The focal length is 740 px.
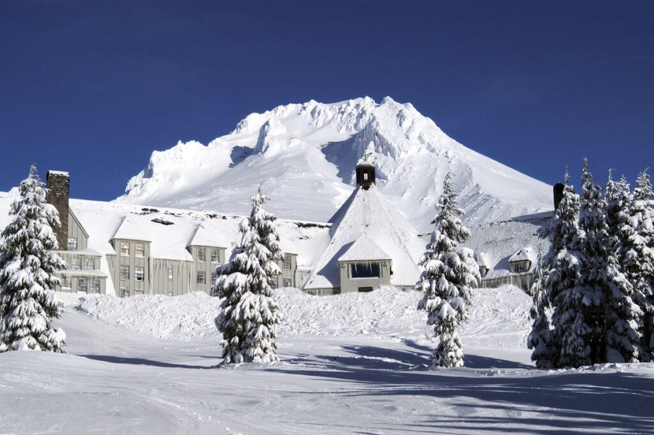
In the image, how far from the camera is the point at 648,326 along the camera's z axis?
36500 millimetres

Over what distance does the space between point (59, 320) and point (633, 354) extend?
35.3 meters

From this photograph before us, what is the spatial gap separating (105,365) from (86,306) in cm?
2848

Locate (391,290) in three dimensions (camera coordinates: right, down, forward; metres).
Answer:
(4.85, 5.51, 55.78)

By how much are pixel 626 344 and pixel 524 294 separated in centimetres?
2052

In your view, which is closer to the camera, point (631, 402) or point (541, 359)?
point (631, 402)

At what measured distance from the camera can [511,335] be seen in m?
48.8

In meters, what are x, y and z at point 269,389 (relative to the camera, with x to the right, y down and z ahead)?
(-1.51, 4.54, 19.50)

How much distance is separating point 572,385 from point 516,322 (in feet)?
114

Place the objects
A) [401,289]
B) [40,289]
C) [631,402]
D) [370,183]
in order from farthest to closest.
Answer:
[370,183]
[401,289]
[40,289]
[631,402]

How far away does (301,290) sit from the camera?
60.0 meters

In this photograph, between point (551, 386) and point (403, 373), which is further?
point (403, 373)

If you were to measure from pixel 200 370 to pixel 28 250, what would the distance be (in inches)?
496

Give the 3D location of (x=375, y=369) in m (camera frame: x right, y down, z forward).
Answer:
(1.93, 6.08, 29.48)

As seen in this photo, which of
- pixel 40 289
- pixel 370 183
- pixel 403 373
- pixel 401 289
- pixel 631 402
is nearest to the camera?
pixel 631 402

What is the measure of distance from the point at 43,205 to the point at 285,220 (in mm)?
40520

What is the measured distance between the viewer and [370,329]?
51.2 meters

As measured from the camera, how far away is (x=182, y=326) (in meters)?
52.5

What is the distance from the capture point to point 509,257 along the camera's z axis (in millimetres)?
61781

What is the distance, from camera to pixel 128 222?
63.3m

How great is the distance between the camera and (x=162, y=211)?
69.5 meters

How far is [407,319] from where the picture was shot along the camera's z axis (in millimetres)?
52375

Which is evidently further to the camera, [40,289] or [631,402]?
[40,289]
